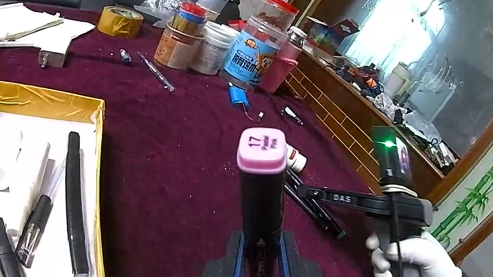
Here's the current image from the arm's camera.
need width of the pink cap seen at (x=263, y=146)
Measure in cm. 1.4 cm
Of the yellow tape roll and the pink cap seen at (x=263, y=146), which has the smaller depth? the pink cap
